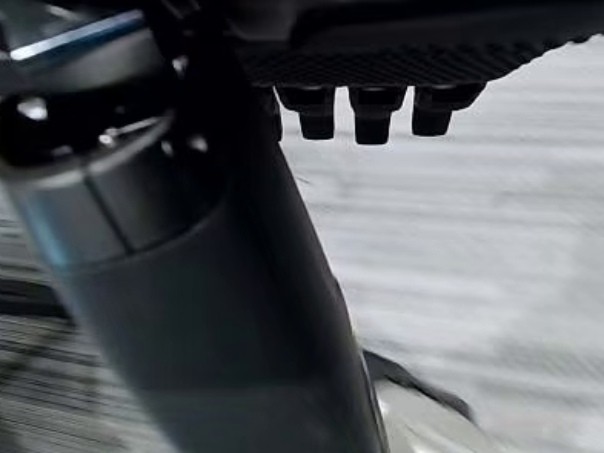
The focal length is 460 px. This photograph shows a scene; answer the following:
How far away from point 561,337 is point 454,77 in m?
0.563

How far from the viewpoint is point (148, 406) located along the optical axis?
7.4 cm

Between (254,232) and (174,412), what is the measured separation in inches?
1.27

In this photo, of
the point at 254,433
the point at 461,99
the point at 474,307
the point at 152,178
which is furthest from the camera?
the point at 474,307

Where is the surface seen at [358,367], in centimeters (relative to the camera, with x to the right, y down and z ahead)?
(1.1, 2.7, 8.8)

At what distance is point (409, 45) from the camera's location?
0.232ft

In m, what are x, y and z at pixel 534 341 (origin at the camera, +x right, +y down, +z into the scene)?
(0.286, 0.142, 0.545)

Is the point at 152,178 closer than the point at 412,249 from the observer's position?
Yes

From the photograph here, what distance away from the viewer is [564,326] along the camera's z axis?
54.0 cm

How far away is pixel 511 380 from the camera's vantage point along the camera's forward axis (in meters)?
0.542

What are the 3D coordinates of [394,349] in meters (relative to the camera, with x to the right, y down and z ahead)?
(0.121, 0.160, 0.594)

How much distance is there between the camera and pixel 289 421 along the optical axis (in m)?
0.079

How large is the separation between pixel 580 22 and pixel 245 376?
0.072m

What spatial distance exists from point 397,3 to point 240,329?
0.050 metres

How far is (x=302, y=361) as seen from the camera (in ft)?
0.244

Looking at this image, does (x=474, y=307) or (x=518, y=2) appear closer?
(x=518, y=2)

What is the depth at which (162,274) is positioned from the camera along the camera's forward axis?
0.205 ft

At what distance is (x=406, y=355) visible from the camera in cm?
58.7

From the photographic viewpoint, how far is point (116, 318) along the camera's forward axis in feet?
0.215

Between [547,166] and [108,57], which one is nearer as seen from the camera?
[108,57]

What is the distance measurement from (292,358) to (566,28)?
64 mm

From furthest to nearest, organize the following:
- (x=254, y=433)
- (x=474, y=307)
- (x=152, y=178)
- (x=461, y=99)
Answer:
(x=474, y=307)
(x=461, y=99)
(x=254, y=433)
(x=152, y=178)

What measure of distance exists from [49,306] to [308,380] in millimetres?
811
